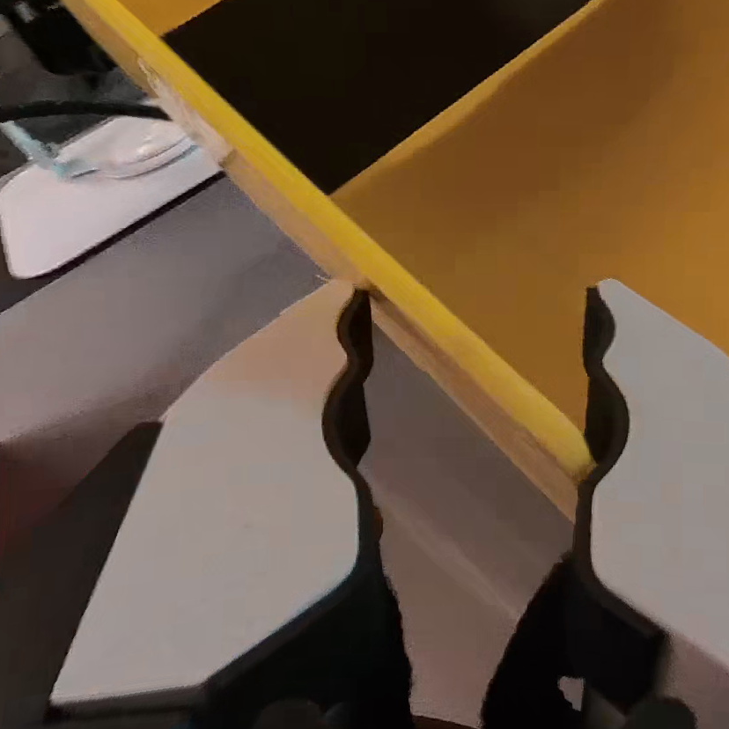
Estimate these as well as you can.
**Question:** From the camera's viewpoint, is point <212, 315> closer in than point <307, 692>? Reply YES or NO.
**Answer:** NO.

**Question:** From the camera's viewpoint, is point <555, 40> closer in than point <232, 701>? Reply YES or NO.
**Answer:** NO.

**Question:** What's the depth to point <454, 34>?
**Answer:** About 0.212 m.

